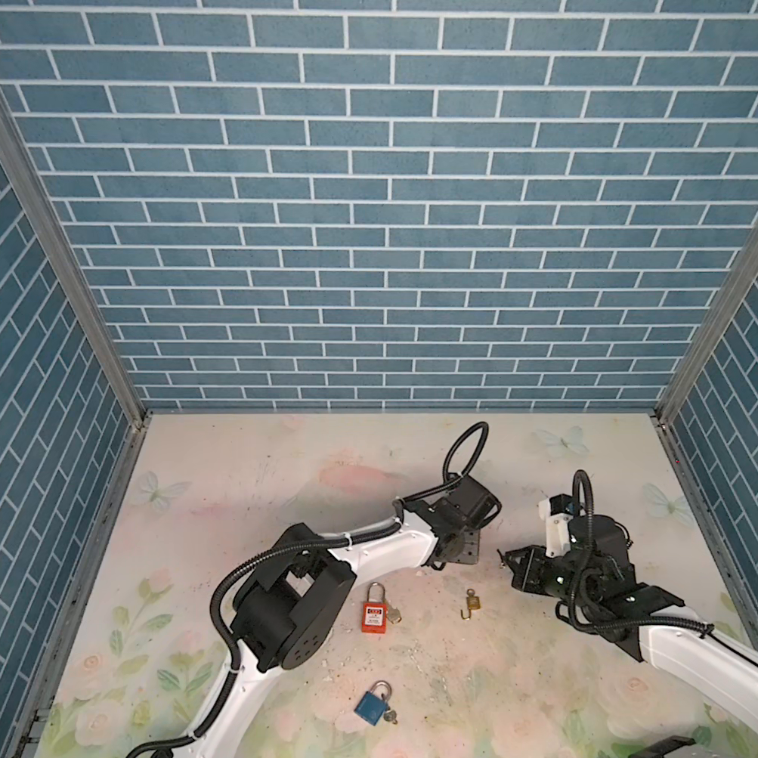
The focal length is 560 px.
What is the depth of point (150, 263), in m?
0.992
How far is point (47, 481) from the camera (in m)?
0.946
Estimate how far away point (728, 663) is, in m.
0.522
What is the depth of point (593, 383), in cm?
122.3
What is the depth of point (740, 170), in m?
0.880
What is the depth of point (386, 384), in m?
1.217
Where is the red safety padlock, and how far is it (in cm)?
(375, 613), 91.7 cm
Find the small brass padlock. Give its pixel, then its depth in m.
(473, 601), 0.942 m
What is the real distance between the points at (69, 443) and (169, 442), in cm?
21.4
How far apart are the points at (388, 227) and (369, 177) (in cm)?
8.9
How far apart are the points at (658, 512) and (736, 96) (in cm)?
68.3
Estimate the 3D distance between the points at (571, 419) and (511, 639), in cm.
54.0
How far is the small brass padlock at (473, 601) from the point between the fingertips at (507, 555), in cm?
11.6
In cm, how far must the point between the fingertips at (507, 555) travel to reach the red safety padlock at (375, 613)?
23.6
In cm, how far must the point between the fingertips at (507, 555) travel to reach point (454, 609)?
14.0
